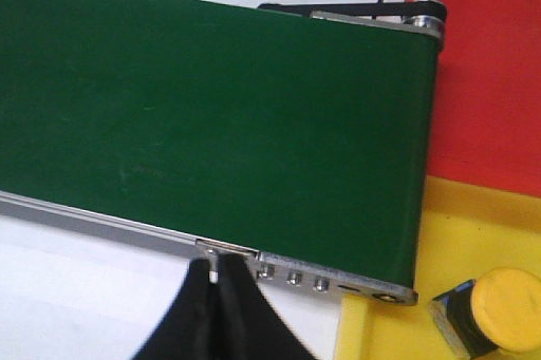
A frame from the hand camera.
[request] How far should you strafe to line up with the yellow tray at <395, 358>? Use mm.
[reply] 104 right
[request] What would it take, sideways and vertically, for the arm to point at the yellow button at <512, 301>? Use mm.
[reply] 136 right and 77 down
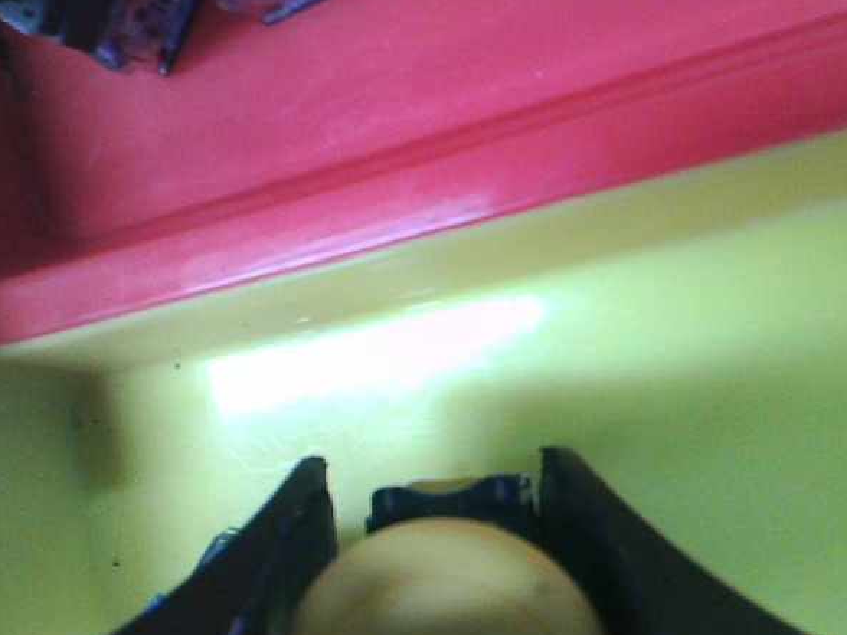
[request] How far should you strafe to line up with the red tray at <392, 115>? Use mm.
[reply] 12 left
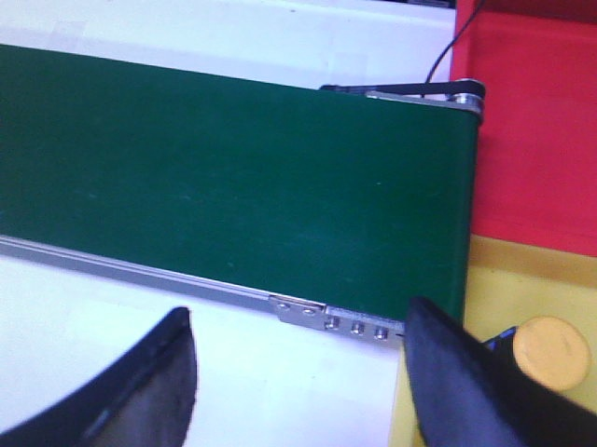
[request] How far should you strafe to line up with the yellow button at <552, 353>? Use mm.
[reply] 131 right
